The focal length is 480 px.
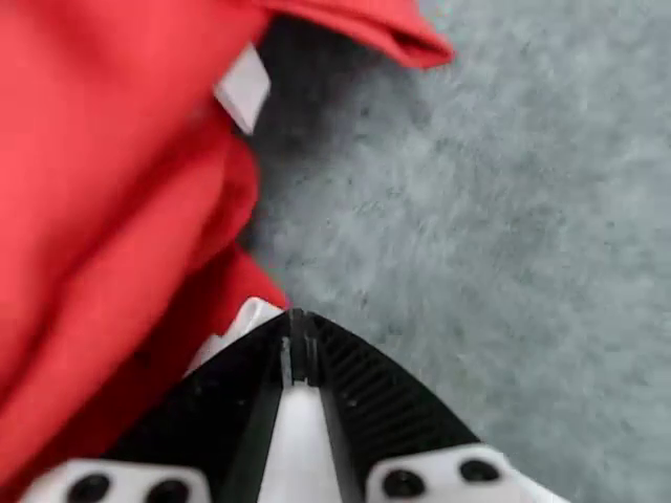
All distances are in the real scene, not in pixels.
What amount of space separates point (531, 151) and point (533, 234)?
0.082 ft

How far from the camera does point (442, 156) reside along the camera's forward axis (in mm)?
140

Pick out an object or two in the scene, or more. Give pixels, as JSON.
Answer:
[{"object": "crumpled red shirt", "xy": [104, 158]}]

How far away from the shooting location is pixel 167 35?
0.074 meters

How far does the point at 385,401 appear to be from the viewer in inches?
3.72

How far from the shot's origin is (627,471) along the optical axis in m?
0.153

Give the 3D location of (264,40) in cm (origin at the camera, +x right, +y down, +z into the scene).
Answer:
(-1.6, -5.6, 13.1)

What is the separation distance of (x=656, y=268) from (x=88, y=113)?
0.169 metres

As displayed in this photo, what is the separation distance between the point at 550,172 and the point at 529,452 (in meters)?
0.086

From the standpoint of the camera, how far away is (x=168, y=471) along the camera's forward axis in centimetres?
7.4

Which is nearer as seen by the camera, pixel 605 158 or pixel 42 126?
pixel 42 126

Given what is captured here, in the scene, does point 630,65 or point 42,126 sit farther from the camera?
point 630,65

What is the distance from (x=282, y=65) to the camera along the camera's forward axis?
0.131 metres

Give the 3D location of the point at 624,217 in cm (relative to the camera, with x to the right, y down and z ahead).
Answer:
(9.6, -0.9, 15.3)

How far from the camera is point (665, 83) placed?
15.2 cm

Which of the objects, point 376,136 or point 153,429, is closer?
point 153,429

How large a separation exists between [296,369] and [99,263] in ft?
0.198

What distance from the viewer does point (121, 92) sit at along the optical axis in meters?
0.070
